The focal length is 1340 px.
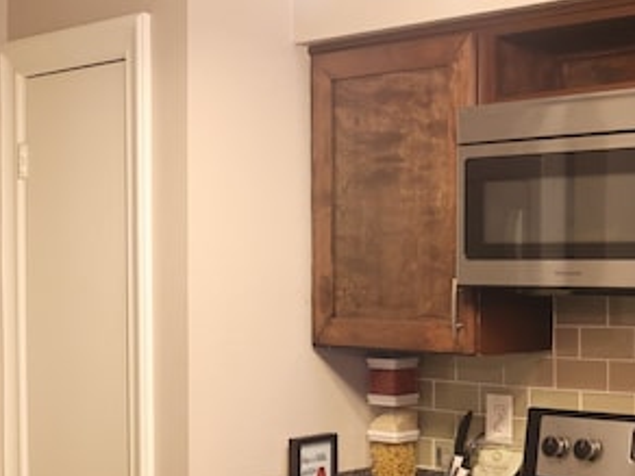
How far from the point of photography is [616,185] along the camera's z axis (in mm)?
2682

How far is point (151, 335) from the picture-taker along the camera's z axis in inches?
120

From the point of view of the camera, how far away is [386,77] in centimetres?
312

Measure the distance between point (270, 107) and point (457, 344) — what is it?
2.38ft

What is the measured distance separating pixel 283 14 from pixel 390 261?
0.65m

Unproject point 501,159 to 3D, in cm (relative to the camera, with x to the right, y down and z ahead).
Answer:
(39, -17, 288)

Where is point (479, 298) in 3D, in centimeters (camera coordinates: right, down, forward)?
(36, 14, 298)

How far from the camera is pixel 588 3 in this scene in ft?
9.09

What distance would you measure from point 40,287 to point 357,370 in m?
0.83

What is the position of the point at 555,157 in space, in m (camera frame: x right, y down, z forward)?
(0.50, -0.17, 2.79)

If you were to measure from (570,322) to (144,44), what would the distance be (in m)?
1.18

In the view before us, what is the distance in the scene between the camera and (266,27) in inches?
126

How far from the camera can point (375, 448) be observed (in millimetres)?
3366

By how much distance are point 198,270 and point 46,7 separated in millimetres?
862

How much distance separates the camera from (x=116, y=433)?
316cm

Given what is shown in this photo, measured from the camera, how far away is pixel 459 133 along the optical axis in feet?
9.67

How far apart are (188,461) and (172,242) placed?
50cm

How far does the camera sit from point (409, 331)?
10.1 ft
